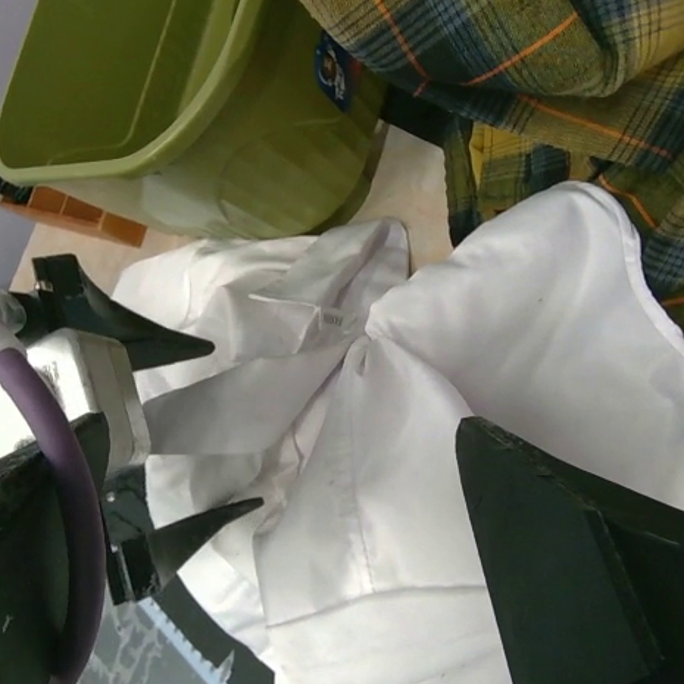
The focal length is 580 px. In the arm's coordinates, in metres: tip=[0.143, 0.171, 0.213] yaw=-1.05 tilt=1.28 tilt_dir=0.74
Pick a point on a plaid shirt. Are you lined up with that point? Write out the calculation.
Plaid shirt: pixel (633, 91)
Spot straight below the gripper: (460, 470)
Error right in the picture: about 0.090 m
Error up in the picture: about 0.148 m
Picture right, in the arm's axes = (cos(yaw), sin(yaw)) = (cos(-1.05), sin(-1.05)) = (0.498, -0.867)
Picture up, in the arm's axes = (-sin(yaw), cos(yaw)) = (0.867, 0.498)
Move = error right * picture right + error up * picture up = 0.090 * (0.498, -0.867) + 0.148 * (0.867, 0.498) = (0.173, -0.004) m
Goal = tip + move = (0.143, 0.171) + (0.173, -0.004) = (0.316, 0.167) m
Distance to move = sqrt(0.173^2 + (-0.004)^2) = 0.173 m
Lined up (within 0.02 m)? 0.173 >= 0.02, so no
